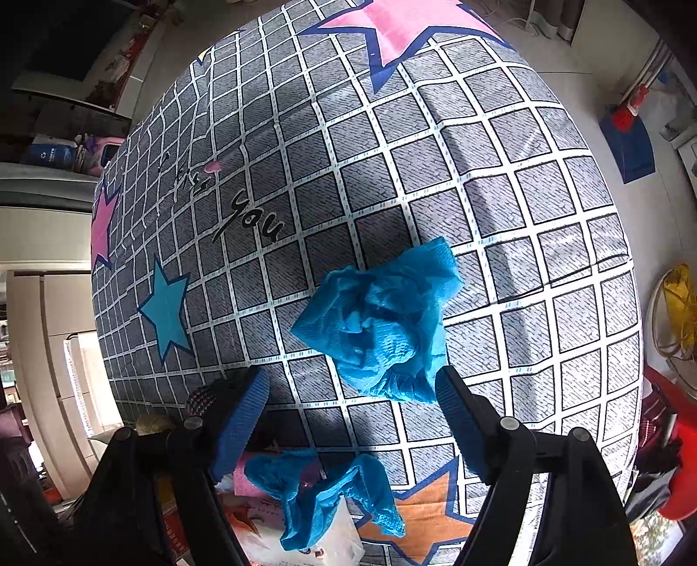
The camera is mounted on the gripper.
What depth does the camera see the crinkled blue cloth at (378, 322) at (centimeters)? 12.9 centimetres.
Need the closer of the surface at (444, 463) and the surface at (568, 320) to the camera. The surface at (568, 320) is in front.
How far back from the lens is the surface at (219, 280) (centimeters)? That's 22.7 centimetres.
Quick one: the surface at (302, 511) or the surface at (134, 262), which is farther out from the camera? The surface at (134, 262) is further.
Estimate the camera's range to the surface at (375, 154). Use centimeters. Roughly 17.4 centimetres from the viewpoint.
